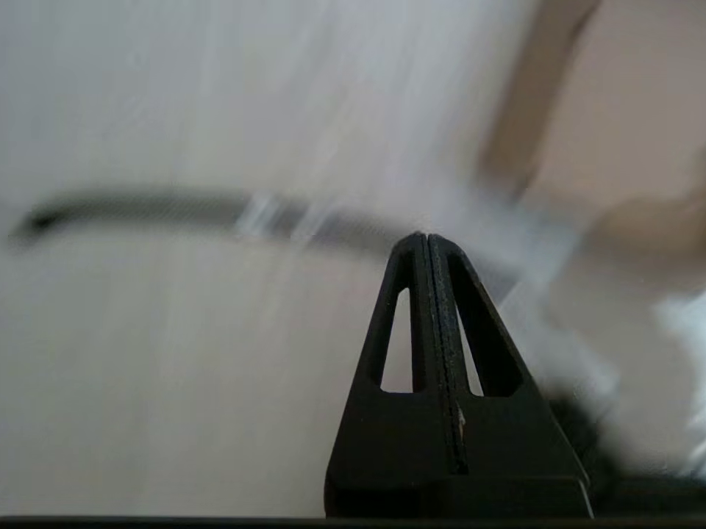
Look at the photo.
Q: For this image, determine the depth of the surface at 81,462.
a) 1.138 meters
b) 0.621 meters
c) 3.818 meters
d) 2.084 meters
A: b)
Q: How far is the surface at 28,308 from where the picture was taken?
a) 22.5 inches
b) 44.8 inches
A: a)
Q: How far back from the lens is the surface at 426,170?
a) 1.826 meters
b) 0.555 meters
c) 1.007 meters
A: b)
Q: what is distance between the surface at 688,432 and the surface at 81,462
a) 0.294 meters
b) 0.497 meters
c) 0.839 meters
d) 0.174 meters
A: c)
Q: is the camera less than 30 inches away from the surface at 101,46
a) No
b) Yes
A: b)
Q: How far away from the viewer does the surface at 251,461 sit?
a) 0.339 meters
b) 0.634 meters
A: b)
